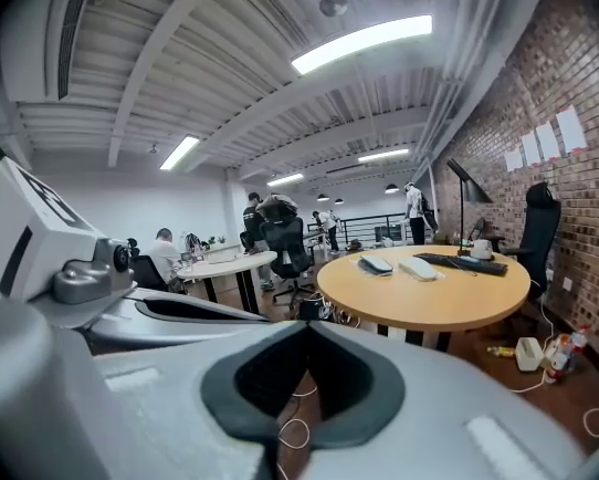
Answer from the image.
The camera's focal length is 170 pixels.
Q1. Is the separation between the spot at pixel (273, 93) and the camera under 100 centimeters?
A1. nope

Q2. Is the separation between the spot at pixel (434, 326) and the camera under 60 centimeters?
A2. yep

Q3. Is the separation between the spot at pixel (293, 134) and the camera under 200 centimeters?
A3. nope

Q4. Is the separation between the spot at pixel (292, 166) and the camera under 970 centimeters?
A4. yep

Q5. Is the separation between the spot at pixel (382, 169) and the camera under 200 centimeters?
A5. nope

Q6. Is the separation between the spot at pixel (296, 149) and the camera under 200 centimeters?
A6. nope

